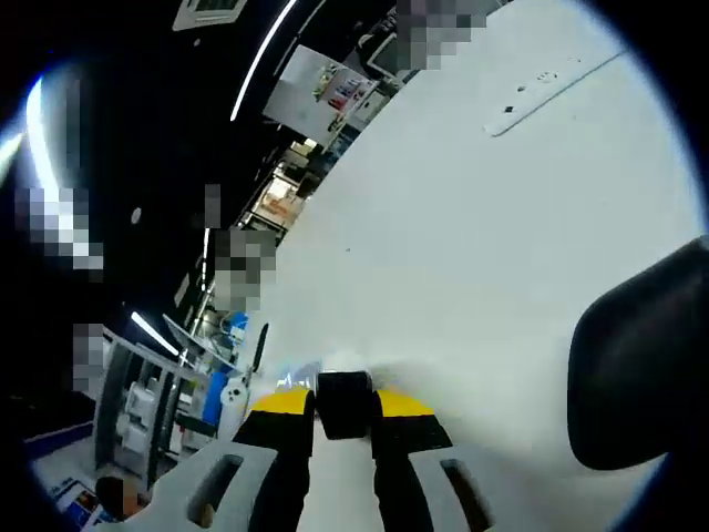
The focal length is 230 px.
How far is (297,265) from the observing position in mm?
549

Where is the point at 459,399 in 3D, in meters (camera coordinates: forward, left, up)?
(0.091, -0.053, -0.056)

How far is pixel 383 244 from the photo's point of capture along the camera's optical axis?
224mm

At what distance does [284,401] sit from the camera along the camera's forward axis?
0.090 metres

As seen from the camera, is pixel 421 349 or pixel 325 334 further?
pixel 325 334

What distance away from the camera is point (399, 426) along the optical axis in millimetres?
73

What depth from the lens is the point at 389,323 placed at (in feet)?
0.540

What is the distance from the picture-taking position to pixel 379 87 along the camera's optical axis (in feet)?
6.199

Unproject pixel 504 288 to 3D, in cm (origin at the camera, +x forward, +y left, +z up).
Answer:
(9.5, -7.7, -0.4)

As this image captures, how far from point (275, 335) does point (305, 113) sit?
496.5cm

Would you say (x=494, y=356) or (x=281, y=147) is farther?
(x=281, y=147)

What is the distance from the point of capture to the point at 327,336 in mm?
243

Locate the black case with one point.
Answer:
(643,366)

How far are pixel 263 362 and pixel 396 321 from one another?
0.377 m

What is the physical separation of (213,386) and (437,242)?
1.115m

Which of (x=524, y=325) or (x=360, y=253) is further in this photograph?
(x=360, y=253)

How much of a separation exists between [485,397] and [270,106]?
557.7 cm

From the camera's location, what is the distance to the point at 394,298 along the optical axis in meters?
0.172
